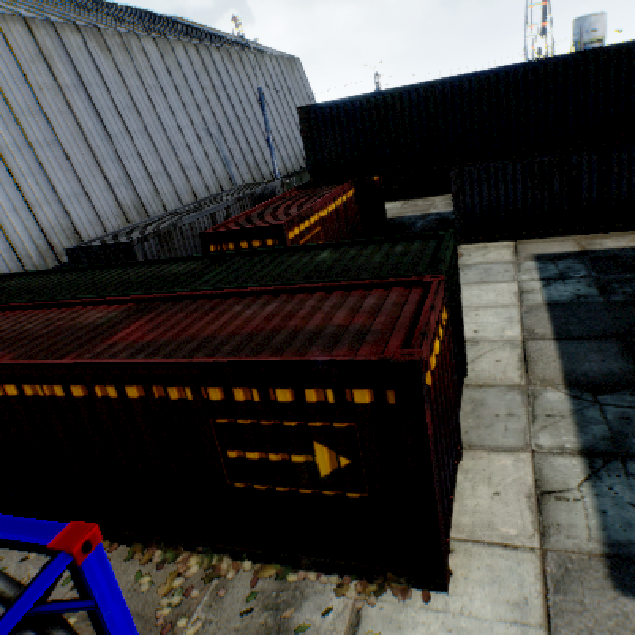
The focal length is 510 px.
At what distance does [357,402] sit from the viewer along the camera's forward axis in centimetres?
535

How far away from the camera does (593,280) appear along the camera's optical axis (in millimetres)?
13729

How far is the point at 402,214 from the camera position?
26.9 meters

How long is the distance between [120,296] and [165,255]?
7674mm

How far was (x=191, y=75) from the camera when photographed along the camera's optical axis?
30341mm

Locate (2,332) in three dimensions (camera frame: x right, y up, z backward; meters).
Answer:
(-5.43, -0.23, -8.82)

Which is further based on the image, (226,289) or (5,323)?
(5,323)

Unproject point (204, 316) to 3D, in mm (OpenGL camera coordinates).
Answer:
(-1697, 34, -7660)

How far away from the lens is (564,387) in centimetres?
929

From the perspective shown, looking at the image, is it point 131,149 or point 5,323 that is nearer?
point 5,323

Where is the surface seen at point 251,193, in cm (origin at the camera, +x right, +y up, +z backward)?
(-289, 557, -2230)

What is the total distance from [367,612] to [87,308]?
6748mm

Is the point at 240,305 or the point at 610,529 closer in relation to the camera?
the point at 610,529

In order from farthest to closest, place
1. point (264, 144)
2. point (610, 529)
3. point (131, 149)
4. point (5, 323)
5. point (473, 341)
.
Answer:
point (264, 144)
point (131, 149)
point (473, 341)
point (5, 323)
point (610, 529)

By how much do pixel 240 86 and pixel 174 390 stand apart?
34.5 m

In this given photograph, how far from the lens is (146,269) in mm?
11535

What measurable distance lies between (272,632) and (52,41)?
2433 centimetres

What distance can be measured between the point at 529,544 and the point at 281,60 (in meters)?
45.7

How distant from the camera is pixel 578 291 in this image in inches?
520

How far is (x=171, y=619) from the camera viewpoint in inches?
248

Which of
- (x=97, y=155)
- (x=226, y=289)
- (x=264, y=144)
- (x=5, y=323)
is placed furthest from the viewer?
(x=264, y=144)

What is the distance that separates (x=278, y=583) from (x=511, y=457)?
391cm

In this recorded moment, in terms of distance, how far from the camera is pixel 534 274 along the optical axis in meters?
15.0
